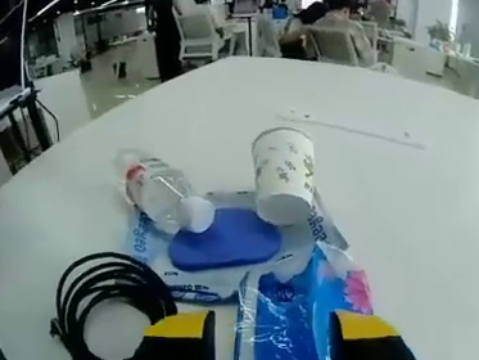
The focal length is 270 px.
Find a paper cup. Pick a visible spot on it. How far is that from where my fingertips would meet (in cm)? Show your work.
Where the fingertips would meet: at (293, 307), depth ≈ 12.8 cm
Paper cup: at (283, 149), depth ≈ 26.5 cm
Forward = object depth − fingertip depth = 26.5 − 12.8 = 13.7 cm
Right of the fingertips ≈ 0.0 cm
Down from the fingertips ≈ -10.1 cm
Total distance = √(forward² + right² + down²) = √(13.7² + 0.0² + (-10.1)²) = 17.0 cm
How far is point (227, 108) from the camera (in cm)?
56.1
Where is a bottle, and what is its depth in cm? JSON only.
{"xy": [159, 189], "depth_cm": 25.9}
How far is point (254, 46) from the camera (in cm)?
324.3
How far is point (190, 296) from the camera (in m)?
0.216
